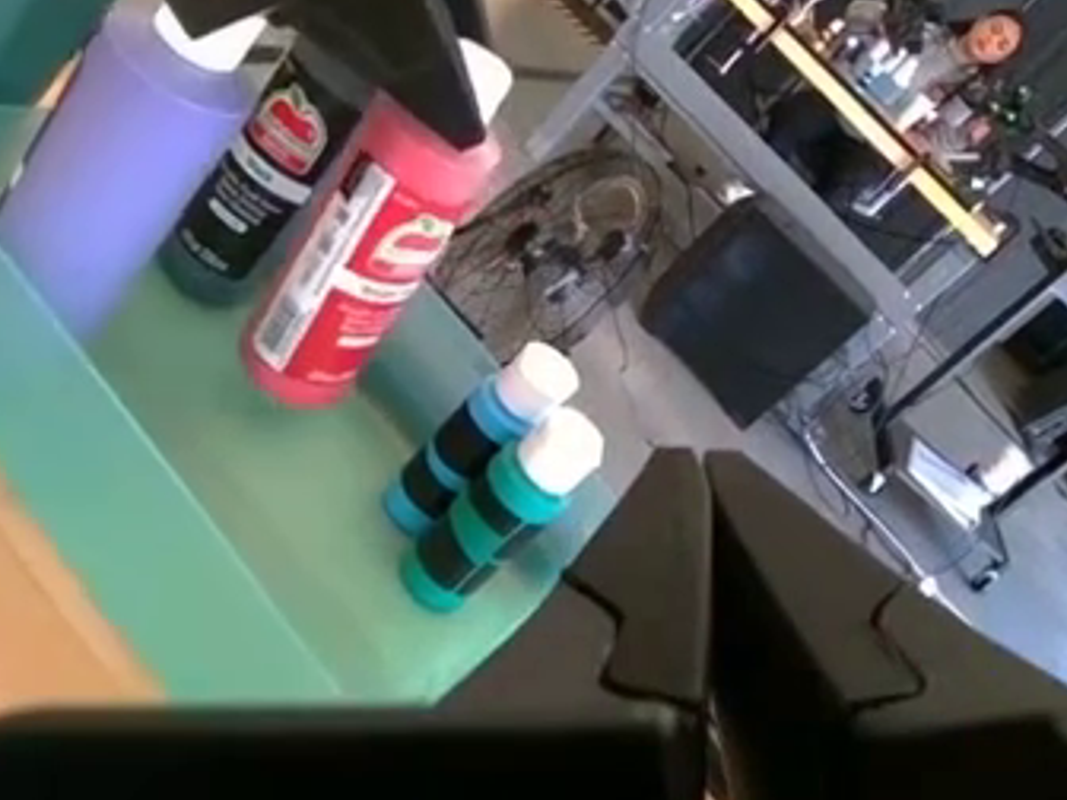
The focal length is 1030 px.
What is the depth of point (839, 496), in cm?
301.8
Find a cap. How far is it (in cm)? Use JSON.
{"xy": [541, 379], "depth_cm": 41.4}
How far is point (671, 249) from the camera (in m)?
3.166
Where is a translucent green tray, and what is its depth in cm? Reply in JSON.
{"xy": [119, 480], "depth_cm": 30.7}
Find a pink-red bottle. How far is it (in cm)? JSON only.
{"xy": [401, 195], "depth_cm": 36.2}
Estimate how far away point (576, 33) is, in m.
4.653
